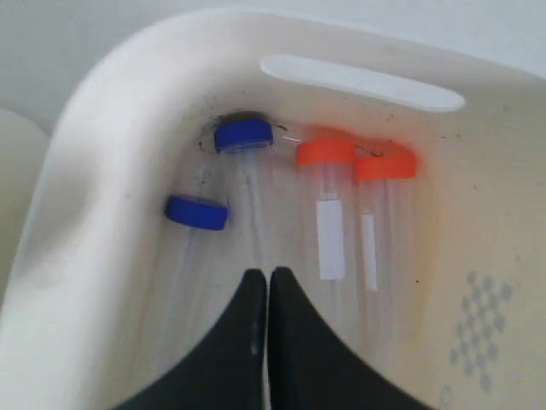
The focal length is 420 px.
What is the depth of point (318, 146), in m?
0.240
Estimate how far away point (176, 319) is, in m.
0.256
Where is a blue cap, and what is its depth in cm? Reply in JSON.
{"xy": [243, 134], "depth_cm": 23.0}
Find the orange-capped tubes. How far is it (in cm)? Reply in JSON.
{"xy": [326, 152], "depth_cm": 24.0}
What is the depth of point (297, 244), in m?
0.258
